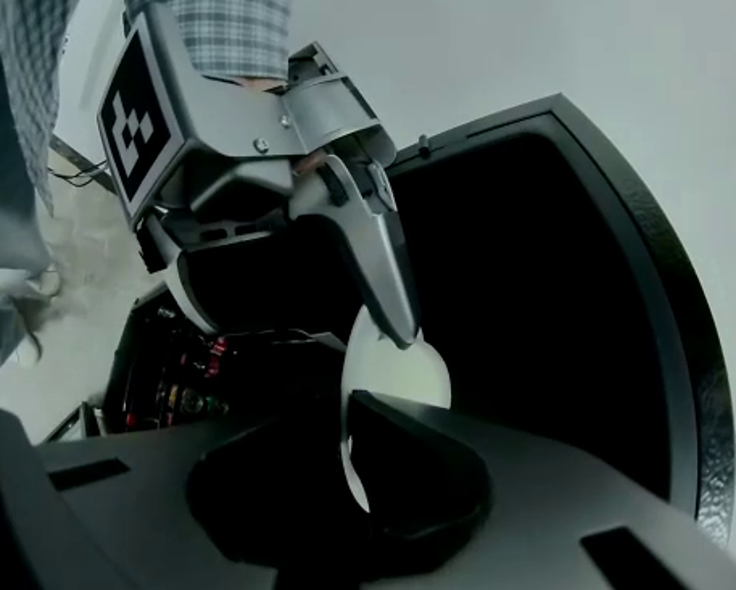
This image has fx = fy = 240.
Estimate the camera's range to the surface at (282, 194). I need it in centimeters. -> Depth: 9.4 centimeters.
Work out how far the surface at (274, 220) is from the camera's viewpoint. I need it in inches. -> About 4.8 inches from the camera.
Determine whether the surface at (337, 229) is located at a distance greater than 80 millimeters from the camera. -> yes
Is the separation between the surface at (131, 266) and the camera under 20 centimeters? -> no
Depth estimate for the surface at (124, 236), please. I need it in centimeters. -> Estimated at 55.3 centimeters.
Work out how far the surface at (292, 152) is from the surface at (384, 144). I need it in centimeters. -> Roughly 6.0 centimeters.
